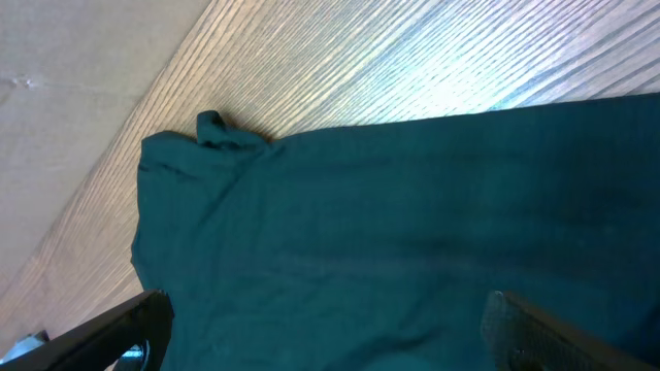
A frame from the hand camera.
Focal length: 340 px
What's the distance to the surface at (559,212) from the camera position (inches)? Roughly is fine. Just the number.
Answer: 9
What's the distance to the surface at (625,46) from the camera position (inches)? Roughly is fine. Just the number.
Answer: 8
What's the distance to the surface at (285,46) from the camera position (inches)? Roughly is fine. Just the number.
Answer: 12
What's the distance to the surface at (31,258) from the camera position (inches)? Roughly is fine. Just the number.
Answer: 24
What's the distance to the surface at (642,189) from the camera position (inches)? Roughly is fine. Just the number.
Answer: 8
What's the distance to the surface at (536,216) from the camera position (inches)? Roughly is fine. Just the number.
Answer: 9
